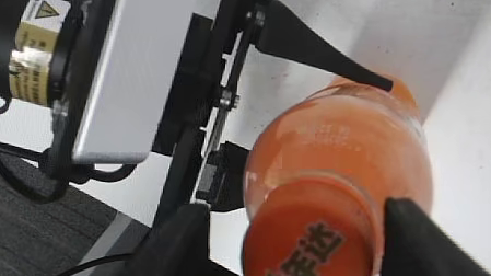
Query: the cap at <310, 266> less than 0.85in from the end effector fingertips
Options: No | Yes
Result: Yes
